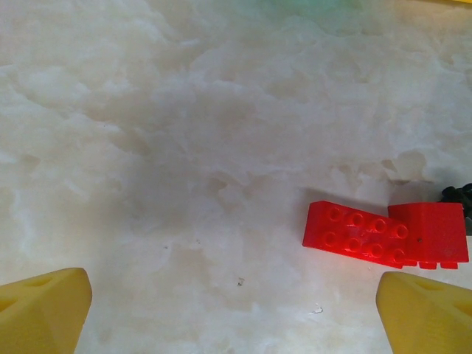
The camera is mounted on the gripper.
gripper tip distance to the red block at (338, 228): 114 mm
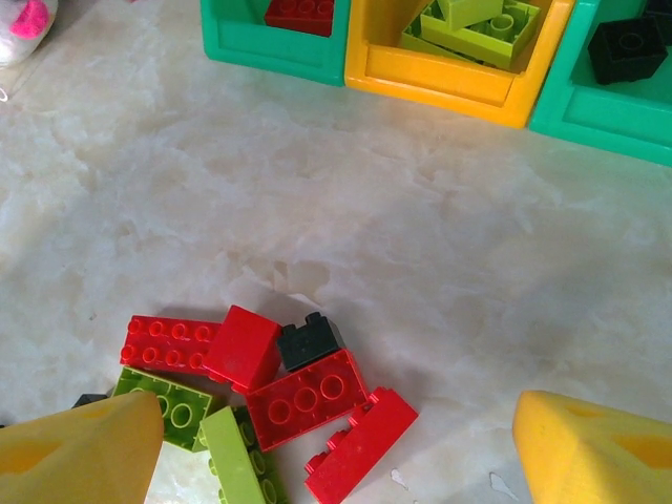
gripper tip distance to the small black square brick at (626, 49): 284 mm
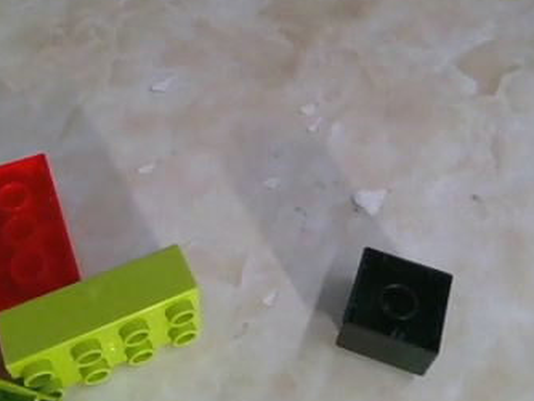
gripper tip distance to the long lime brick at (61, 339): 116 mm
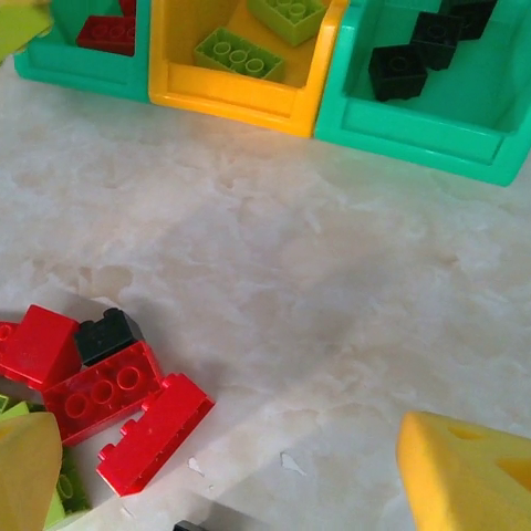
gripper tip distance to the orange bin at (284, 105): 236 mm
